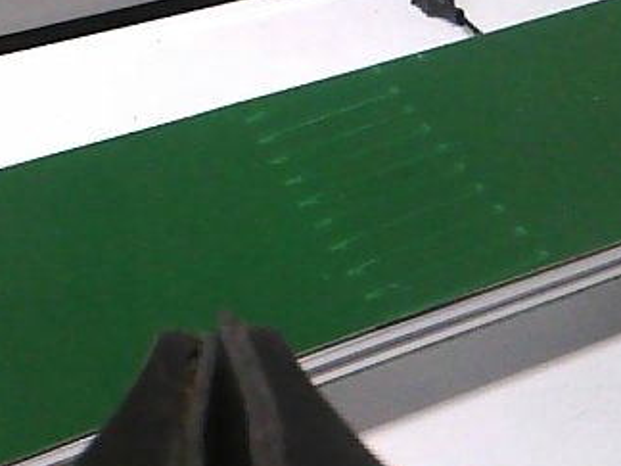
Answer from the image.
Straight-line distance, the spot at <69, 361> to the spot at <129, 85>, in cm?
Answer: The direct distance between the spot at <69, 361> and the spot at <129, 85> works out to 26cm.
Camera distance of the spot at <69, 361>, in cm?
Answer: The spot at <69, 361> is at a depth of 36cm.
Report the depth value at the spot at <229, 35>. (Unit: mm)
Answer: The camera sees the spot at <229, 35> at a depth of 614mm.
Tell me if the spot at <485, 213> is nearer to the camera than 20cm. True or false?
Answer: false
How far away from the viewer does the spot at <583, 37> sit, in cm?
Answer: The spot at <583, 37> sits 51cm from the camera.
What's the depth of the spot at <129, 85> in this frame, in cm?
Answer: Along the camera's viewing axis, the spot at <129, 85> is 57cm out.
